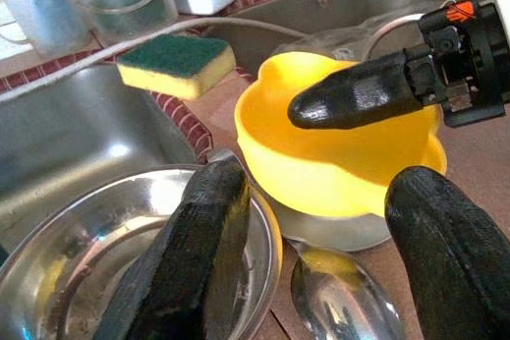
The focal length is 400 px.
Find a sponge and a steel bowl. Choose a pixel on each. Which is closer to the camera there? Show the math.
Sponge: at (179, 66), depth: about 37.2 cm
Steel bowl: at (47, 299), depth: about 21.7 cm
Comparison: 21.7 < 37.2
Answer: steel bowl
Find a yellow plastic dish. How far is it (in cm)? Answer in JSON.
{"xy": [322, 172], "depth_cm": 18.4}
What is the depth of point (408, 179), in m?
0.100
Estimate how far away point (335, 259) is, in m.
0.216
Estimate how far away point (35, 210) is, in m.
0.496
